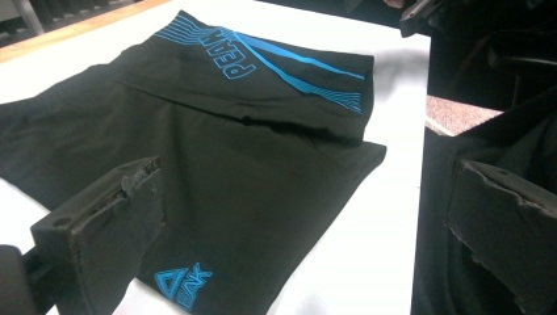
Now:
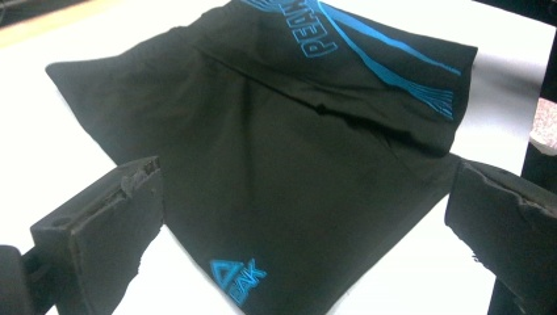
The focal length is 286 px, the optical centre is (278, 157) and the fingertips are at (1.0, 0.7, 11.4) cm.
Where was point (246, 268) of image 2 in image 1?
[191, 272]
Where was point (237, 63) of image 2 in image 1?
[162, 92]
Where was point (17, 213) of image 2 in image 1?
out of view
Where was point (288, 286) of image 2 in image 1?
[235, 280]
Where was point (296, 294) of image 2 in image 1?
[244, 286]
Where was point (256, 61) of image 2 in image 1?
[181, 87]
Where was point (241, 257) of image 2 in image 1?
[185, 264]
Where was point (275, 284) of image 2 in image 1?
[221, 280]
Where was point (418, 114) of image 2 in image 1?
[333, 114]
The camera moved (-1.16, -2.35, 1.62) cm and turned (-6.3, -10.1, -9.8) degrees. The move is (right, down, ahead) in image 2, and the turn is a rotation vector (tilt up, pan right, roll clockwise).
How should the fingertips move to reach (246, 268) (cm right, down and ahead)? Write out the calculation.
Match in image 1: (191, 272)
Lens distortion: small
Corrected for the turn = (191, 272) rotated by (6.3, 10.1, 9.8) degrees = (231, 222)
Shift in y = 222 - 268 = -46 px
Pixels from centre = 222 - 157 = 65 px
Depth = (focal length * move down - pixels from centre * move ahead) / shift = (286 * (-2.35) - 65 * 1.62) / (-46) = (-672.1 - 105.3) / (-46) = -777.4 / (-46) = 16.9 cm
Right of the camera = (x - centre x) * depth / focal length = (246 - 278) * 16.9 / 286 = -1.9 cm
Down from the camera = (y - centre y) * depth / focal length = (268 - 157) * 16.9 / 286 = 6.6 cm
From the fingertips = (right, down, depth) - fingertips = (-1.9, 6.6, 16.9) - (1.0, 0.7, 11.4) = (-2.9, 5.9, 5.5) cm
Between the fingers? no
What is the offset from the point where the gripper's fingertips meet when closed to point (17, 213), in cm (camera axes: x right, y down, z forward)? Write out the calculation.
Match in image 1: out of view, so can't triangulate
Estimated depth: about 19.5 cm
Right of the camera: about -18.0 cm
Down from the camera: about 3.8 cm
From the fingertips = (right, down, depth) - fingertips = (-18.0, 3.8, 19.5) - (1.0, 0.7, 11.4) = (-19.0, 3.1, 8.1) cm
Between the fingers? no
